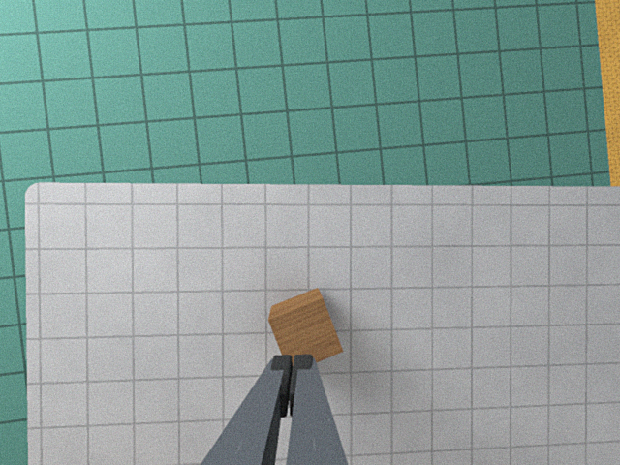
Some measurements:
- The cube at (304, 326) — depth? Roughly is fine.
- ~17cm.
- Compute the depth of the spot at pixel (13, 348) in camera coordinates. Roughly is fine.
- ~20cm.
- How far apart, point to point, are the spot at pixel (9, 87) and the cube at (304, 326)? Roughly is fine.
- ~22cm.
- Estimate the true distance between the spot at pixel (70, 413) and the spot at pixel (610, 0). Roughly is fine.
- ~160cm.
